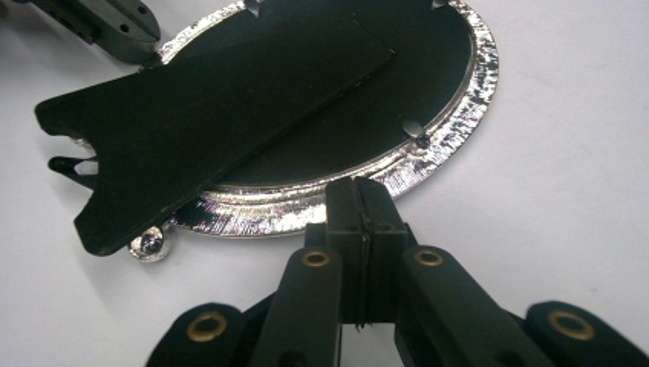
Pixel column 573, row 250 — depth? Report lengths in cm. 11.4 cm.
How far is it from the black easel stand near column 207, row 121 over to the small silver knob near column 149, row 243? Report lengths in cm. 4.2 cm.
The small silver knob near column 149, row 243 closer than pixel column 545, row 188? Yep.
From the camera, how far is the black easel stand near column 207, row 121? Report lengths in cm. 10.0 cm.
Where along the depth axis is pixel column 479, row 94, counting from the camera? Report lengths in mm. 117 mm.
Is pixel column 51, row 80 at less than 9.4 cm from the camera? Nope.
